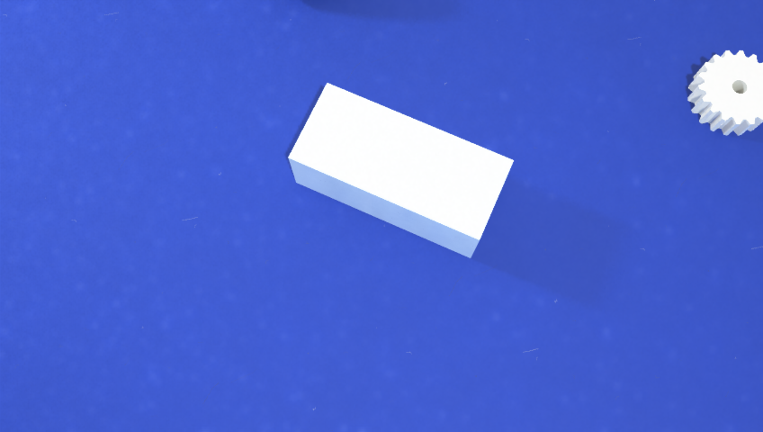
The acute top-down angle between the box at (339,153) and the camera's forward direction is 66°.
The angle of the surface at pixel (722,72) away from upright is 90°.
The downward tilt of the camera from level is 73°.
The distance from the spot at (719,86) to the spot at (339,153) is 27.3 cm.
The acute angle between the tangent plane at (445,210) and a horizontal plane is 0°.
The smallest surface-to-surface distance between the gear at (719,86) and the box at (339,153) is 15.1 cm.
